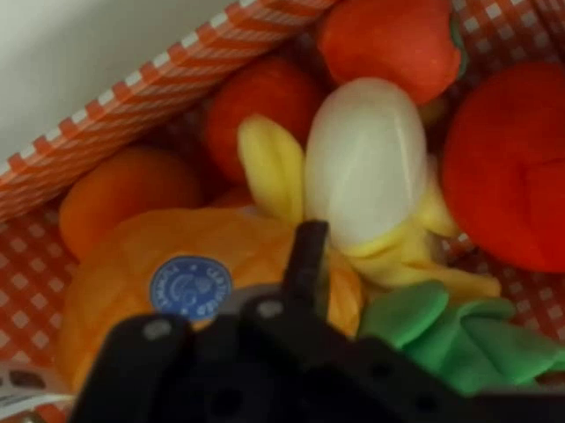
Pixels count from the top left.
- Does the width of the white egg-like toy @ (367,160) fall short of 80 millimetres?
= Yes.
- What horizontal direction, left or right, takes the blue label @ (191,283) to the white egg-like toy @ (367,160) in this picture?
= right
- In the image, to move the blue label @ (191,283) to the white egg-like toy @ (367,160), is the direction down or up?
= up
